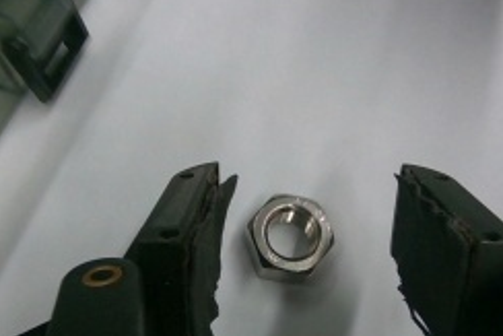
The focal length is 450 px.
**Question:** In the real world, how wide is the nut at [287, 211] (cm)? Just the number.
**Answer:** 2

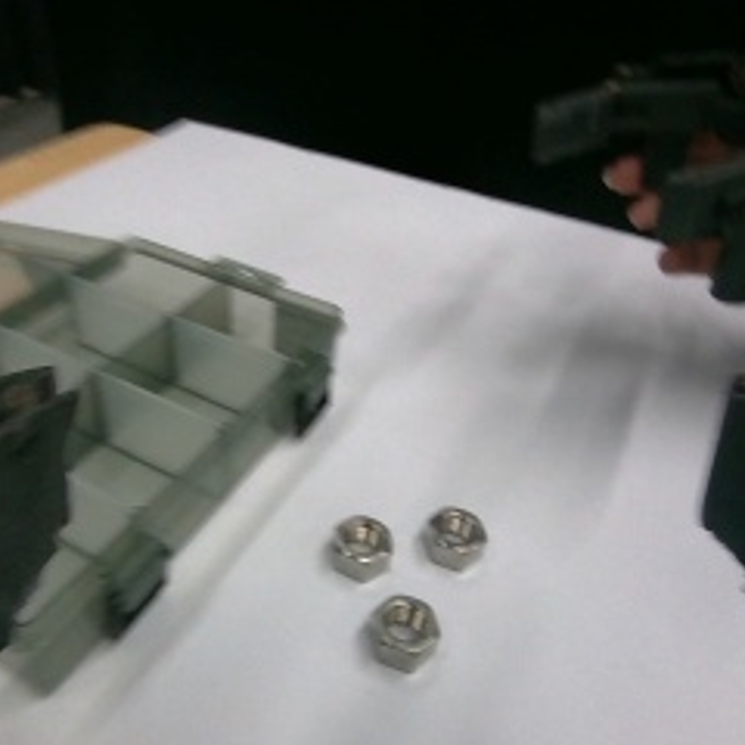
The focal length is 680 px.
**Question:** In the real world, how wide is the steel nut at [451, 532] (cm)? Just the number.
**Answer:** 2

